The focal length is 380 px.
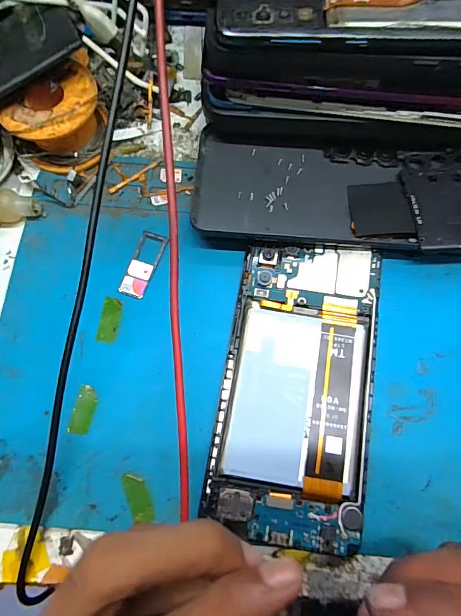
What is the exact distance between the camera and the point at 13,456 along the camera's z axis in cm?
18.0

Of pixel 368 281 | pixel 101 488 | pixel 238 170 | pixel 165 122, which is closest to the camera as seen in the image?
pixel 165 122

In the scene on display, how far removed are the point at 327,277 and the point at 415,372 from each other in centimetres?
6.6

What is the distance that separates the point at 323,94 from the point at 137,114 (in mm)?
114

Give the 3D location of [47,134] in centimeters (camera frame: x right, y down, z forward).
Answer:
(-9.4, -8.9, 20.3)

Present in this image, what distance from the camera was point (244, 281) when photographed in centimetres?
19.8

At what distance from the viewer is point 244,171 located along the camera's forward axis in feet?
0.71

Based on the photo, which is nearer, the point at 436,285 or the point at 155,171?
the point at 436,285

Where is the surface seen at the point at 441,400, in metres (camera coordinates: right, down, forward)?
(0.106, 0.046, 0.181)

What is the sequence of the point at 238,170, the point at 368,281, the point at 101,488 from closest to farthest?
the point at 101,488, the point at 368,281, the point at 238,170

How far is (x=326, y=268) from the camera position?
0.20 meters

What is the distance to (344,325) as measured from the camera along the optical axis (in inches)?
7.31

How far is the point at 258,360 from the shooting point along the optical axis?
0.597ft

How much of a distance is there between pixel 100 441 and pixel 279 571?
0.11m

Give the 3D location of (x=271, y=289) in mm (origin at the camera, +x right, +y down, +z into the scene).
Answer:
(22, -9, 196)

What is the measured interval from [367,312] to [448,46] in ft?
0.39

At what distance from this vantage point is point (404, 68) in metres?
0.17

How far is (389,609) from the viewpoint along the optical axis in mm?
101

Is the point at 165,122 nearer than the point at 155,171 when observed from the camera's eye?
Yes

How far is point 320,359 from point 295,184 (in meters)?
0.10

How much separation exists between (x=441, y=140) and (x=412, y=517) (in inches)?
8.10

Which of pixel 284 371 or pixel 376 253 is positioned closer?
pixel 284 371

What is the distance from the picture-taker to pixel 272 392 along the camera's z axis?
0.18 metres
